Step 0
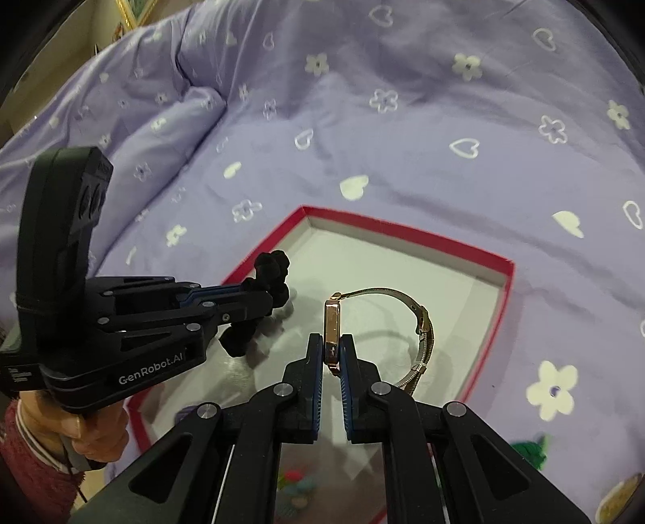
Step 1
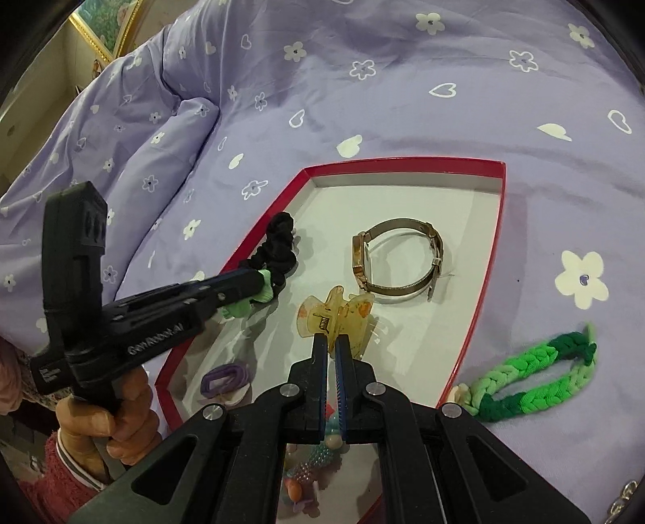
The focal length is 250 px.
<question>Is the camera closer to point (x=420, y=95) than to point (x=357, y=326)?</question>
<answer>No</answer>
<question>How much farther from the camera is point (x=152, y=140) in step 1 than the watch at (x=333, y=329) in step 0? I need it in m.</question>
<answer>0.350 m</answer>
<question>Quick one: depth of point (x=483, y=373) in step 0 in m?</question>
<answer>Roughly 0.128 m</answer>
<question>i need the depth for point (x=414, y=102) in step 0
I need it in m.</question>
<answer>Roughly 0.273 m</answer>
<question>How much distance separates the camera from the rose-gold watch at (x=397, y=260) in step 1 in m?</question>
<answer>Roughly 0.169 m</answer>
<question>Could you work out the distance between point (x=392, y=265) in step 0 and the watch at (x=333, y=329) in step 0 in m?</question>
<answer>Roughly 0.103 m</answer>
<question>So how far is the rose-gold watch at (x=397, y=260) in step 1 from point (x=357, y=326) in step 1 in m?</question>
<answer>Roughly 0.063 m</answer>
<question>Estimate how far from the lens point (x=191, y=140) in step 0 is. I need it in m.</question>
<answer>Roughly 0.495 m</answer>
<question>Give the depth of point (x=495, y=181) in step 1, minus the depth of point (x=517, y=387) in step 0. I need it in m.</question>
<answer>0.031 m</answer>
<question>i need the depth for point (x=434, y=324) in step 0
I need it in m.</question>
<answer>Roughly 0.160 m</answer>
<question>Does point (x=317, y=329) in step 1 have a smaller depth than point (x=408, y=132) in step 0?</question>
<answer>Yes</answer>
